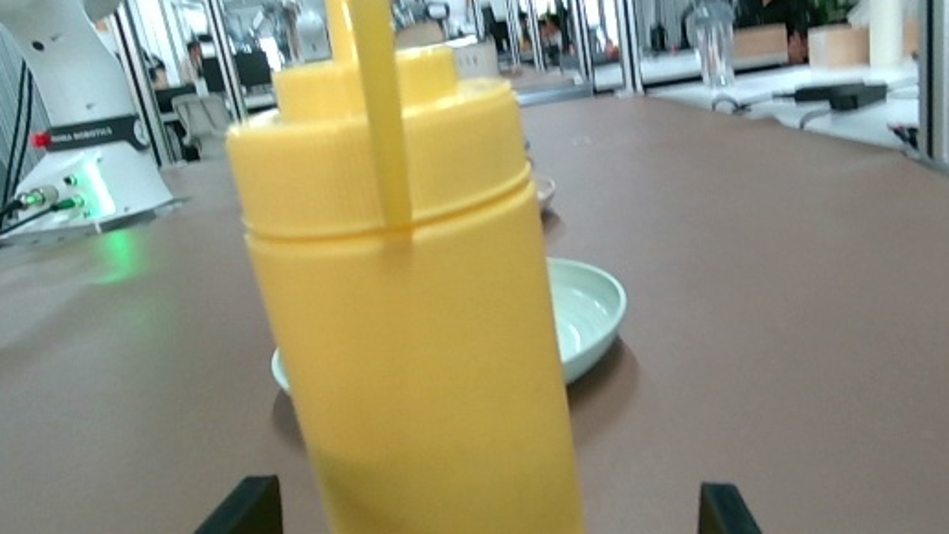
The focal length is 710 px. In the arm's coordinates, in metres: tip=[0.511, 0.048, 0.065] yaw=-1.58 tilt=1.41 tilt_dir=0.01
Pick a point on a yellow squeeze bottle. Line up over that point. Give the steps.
Yellow squeeze bottle: pixel (395, 237)
Spot straight below the gripper: (497, 498)
Error right in the image ≈ -0.006 m
Error up in the image ≈ -0.017 m (measured in the arm's xy plane; from this camera angle, the point appears above the landing spot)
Image right, in the arm's axes = (cos(yaw), sin(yaw)) = (cos(-1.58), sin(-1.58)) = (-0.009, -1.000)
Image up, in the arm's axes = (-sin(yaw), cos(yaw)) = (1.000, -0.009)
Move = error right × image right + error up × image up = -0.006 × (-0.009, -1.000) + (-0.017) × (1.000, -0.009) = (-0.017, 0.006) m
New position = tip + move = (0.511, 0.048) + (-0.017, 0.006) = (0.494, 0.054) m
Distance to move = √((-0.017)² + 0.006²) = 0.018 m
Lined up already (within 0.02 m)? 0.018 < 0.02, so yes
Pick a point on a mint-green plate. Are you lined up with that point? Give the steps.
Mint-green plate: pixel (586, 292)
Spot straight below the gripper: (497, 498)
Error right in the image ≈ 0.032 m
Error up in the image ≈ 0.273 m
Image right, in the arm's axes = (cos(yaw), sin(yaw)) = (cos(-1.58), sin(-1.58)) = (-0.009, -1.000)
Image up, in the arm's axes = (-sin(yaw), cos(yaw)) = (1.000, -0.009)
Move = error right × image right + error up × image up = 0.032 × (-0.009, -1.000) + 0.273 × (1.000, -0.009) = (0.273, -0.034) m
New position = tip + move = (0.511, 0.048) + (0.273, -0.034) = (0.784, 0.014) m
Distance to move = √(0.273² + (-0.034)²) = 0.275 m
Lined up (within 0.02 m)? 0.275 ≥ 0.02, so no
